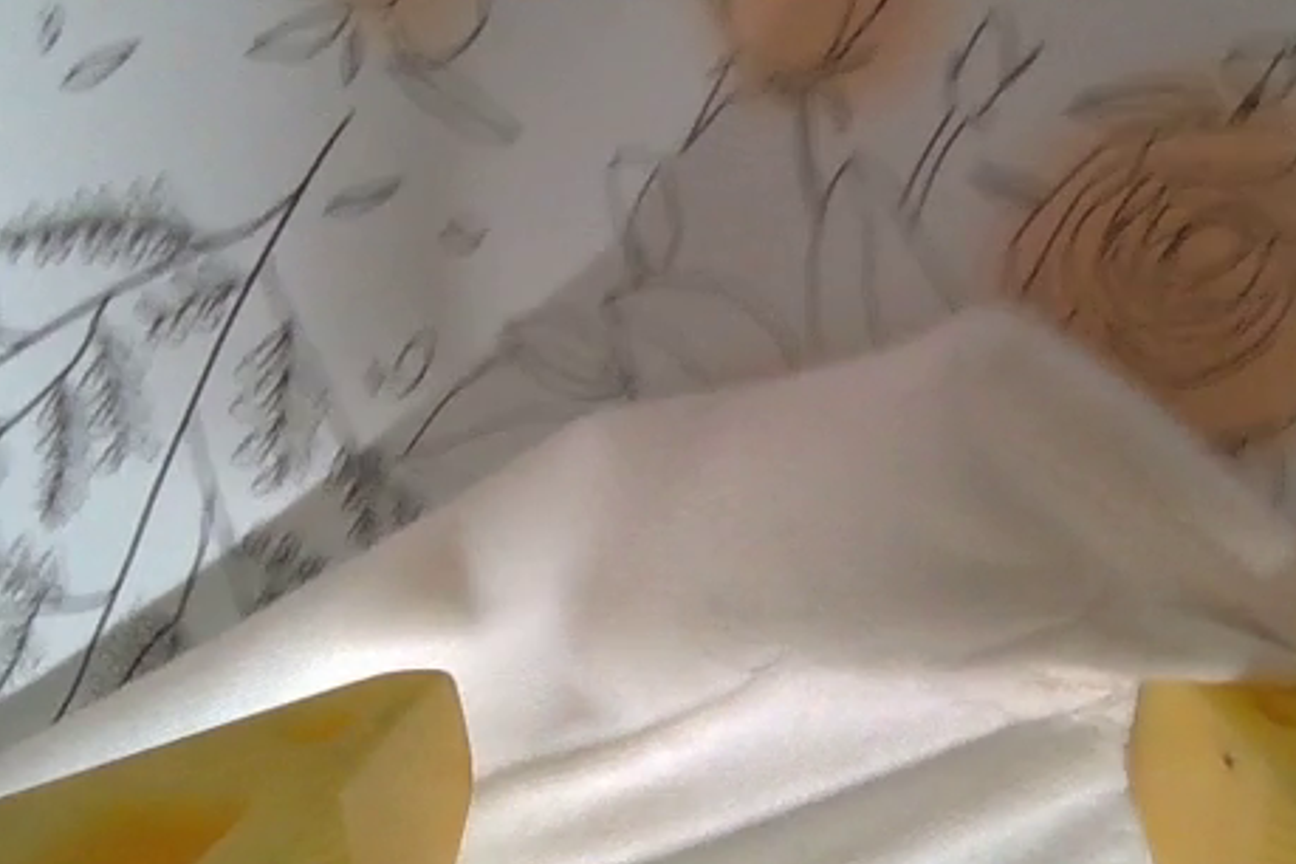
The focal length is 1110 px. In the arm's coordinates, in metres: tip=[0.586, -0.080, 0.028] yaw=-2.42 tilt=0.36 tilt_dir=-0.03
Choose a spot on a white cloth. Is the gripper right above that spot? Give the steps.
White cloth: at (800, 648)
Spot straight below the gripper: (817, 693)
Offset right in the picture ~ -0.002 m
Offset up in the picture ~ 0.004 m
Picture right, in the arm's axes = (cos(yaw), sin(yaw)) = (cos(-2.42), sin(-2.42)) = (-0.751, -0.661)
Picture up, in the arm's axes = (-sin(yaw), cos(yaw)) = (0.661, -0.751)
Move = offset right * picture right + offset up * picture up = -0.002 * (-0.751, -0.661) + 0.004 * (0.661, -0.751) = (0.004, -0.002) m
Goal = tip + move = (0.586, -0.080) + (0.004, -0.002) = (0.590, -0.082) m
Distance to move = sqrt(0.004**2 + (-0.002)**2) = 0.004 m
Lined up (within 0.02 m)? 0.004 < 0.02, so yes
